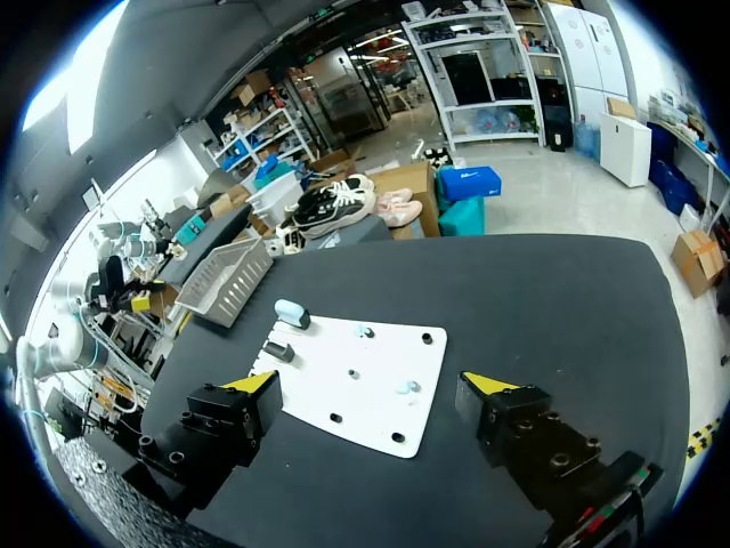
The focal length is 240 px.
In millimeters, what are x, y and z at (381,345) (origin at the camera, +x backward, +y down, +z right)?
(-304, 76, 15)

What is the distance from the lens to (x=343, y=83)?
11.178ft

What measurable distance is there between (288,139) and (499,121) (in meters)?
2.97

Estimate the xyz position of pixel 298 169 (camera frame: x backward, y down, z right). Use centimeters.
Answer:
(-290.5, -159.8, -97.7)

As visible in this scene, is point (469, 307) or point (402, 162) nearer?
point (469, 307)

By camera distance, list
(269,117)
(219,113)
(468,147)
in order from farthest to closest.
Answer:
(219,113)
(269,117)
(468,147)

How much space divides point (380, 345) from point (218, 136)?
580.9 cm

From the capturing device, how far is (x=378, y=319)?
1.131 feet

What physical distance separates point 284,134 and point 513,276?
3.92m

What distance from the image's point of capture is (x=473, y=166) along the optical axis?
2.06 metres

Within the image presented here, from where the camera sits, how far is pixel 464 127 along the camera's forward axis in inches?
92.39

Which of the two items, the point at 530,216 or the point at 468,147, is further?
the point at 468,147

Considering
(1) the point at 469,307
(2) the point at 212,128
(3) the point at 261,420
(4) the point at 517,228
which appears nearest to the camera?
(3) the point at 261,420

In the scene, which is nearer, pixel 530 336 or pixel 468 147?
pixel 530 336

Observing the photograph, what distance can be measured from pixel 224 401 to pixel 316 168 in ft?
9.97

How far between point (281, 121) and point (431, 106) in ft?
10.81

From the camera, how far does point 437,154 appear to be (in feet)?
4.69

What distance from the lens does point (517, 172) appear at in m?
1.73

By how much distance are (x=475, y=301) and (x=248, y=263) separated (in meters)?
0.50

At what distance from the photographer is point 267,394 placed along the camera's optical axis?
0.280 feet

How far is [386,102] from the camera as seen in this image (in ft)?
14.22

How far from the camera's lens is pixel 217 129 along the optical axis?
11.710ft

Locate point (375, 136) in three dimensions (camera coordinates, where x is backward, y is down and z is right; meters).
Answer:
(-4.120, -2.987, 0.116)
